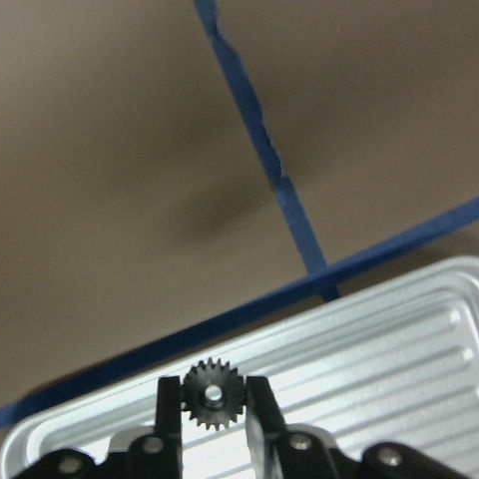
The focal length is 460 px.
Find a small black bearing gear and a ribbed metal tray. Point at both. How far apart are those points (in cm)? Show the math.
Small black bearing gear: pixel (213, 388), depth ≈ 15.0 cm
Ribbed metal tray: pixel (392, 361), depth ≈ 23.6 cm
Gap in the image plane ≈ 9.9 cm
Depth gap = 23.6 - 15.0 = 8.6 cm
Total distance = √(gap in the image plane² + depth gap²) = √(9.9² + 8.6²) = 13.1 cm
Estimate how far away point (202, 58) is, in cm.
23.6
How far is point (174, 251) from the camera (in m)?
0.243
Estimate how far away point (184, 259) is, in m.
0.242
